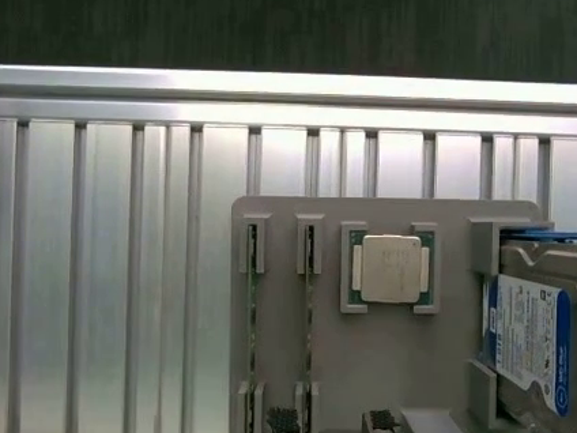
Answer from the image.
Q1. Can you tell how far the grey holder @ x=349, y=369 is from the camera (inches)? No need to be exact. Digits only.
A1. 14

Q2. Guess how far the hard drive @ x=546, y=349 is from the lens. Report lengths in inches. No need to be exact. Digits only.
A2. 10

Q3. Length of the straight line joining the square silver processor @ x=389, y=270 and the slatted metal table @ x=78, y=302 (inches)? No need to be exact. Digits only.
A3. 8

